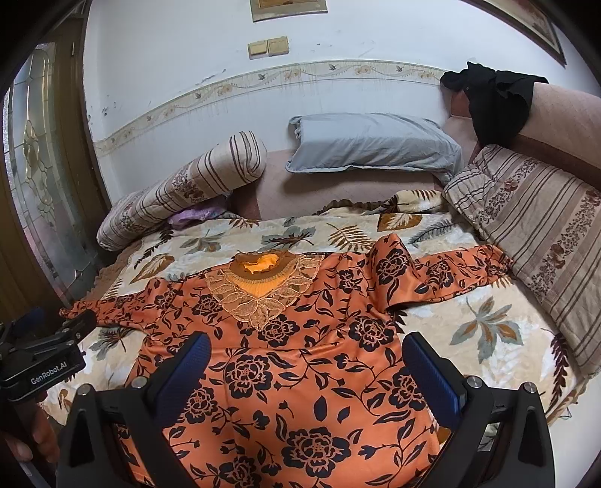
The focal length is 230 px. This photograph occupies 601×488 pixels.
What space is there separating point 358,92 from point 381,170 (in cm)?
43.7

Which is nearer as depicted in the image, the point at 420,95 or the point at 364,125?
the point at 364,125

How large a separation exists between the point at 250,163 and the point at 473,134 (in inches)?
32.43

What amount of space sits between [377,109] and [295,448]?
112.3 centimetres

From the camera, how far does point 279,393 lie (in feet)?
0.915

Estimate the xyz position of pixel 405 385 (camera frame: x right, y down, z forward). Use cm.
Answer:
(13.8, 16.6, 26.4)

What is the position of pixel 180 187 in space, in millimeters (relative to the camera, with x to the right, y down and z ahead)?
(-376, -235, 599)

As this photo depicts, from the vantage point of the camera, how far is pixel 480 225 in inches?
19.56

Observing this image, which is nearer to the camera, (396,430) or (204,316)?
(396,430)

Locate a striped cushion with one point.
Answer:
(533, 233)

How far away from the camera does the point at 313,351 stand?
1.051ft

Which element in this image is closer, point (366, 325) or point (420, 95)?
point (366, 325)

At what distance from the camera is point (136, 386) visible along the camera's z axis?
0.203 feet

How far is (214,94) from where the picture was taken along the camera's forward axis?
76.4cm

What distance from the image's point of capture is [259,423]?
241 mm

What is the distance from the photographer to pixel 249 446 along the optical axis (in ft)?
0.700

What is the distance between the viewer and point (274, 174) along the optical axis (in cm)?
73.8

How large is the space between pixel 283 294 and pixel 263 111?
816 mm
